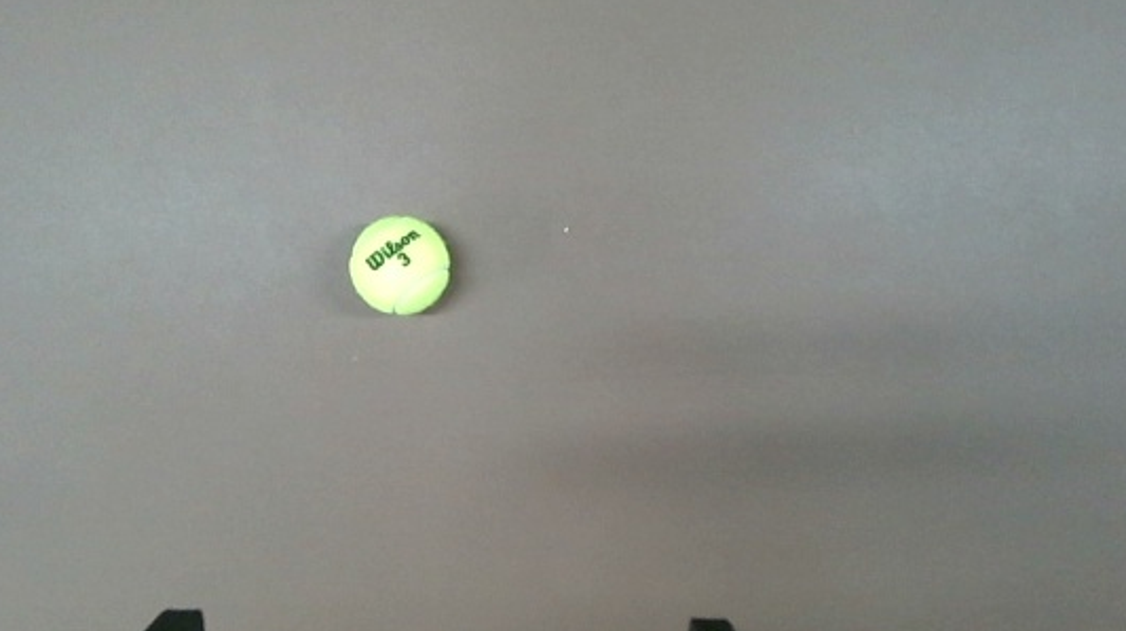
the ball at pixel <400, 256>, width
Roughly is fine. Use a full sentence.
For the ball at pixel <400, 256>, the width is 0.07 metres.

How much distance separates the camera from the ball at pixel <400, 256>? Roughly is fine. Use a full sentence.
The ball at pixel <400, 256> sits 0.55 metres from the camera.

